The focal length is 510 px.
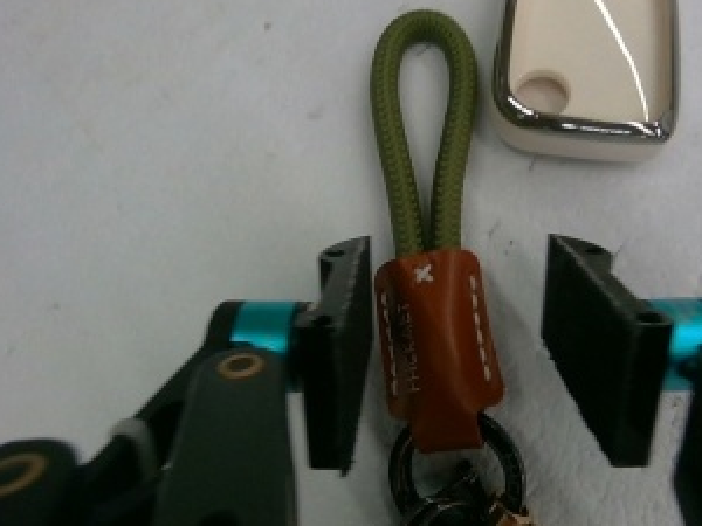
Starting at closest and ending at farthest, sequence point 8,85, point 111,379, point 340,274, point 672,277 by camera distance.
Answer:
point 340,274, point 672,277, point 111,379, point 8,85

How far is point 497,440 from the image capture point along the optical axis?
0.096m

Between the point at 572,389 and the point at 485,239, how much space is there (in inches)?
1.70

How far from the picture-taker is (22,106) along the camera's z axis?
15.1 centimetres

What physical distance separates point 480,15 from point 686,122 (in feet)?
0.191

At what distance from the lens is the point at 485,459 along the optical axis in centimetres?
10.2

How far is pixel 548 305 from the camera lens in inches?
3.50

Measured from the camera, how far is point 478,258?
114 mm

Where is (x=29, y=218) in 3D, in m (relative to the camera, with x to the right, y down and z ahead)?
(-0.082, -0.012, 0.140)

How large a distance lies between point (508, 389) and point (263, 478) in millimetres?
71

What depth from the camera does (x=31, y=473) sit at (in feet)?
0.173

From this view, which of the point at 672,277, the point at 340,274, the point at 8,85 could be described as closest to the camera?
the point at 340,274

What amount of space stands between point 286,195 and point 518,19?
0.068 m

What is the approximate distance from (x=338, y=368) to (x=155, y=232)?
0.081m

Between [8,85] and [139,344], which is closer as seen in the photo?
[139,344]

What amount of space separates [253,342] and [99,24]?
0.127 meters

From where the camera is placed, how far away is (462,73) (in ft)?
0.391

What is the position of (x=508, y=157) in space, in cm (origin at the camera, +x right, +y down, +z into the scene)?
(3.8, -2.5, 11.8)

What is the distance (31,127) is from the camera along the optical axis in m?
0.148

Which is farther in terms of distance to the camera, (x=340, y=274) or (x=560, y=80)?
(x=560, y=80)

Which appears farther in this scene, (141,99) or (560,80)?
(141,99)

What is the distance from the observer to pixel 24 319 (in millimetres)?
133

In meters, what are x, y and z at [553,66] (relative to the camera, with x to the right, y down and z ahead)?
(0.044, -0.043, 0.106)
